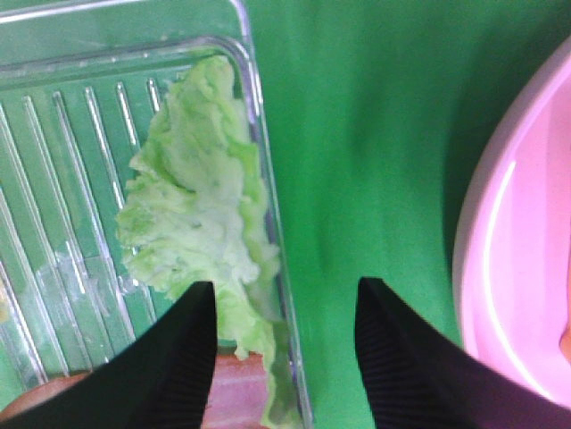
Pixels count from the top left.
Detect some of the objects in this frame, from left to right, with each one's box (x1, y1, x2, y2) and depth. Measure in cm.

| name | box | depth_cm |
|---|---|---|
| clear plastic tray | [0, 0, 311, 427] | 15.2 |
| green lettuce leaf | [117, 56, 302, 428] | 16.6 |
| pink ham slice | [202, 354, 267, 429] | 19.0 |
| pink bowl | [452, 38, 571, 408] | 16.2 |

